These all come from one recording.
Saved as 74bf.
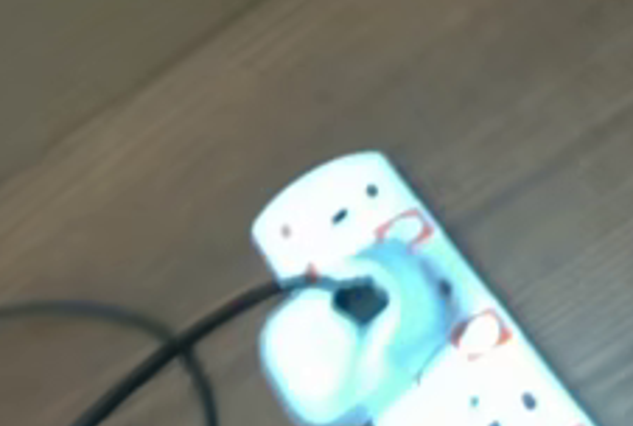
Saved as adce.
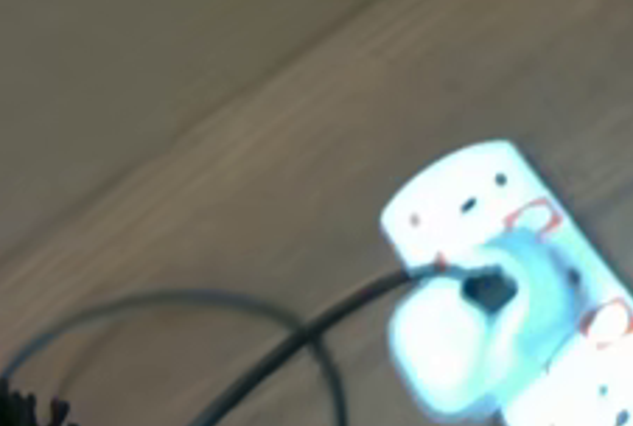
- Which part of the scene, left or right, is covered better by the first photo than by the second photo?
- right
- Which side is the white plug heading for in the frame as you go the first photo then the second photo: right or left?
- right
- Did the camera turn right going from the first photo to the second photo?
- no
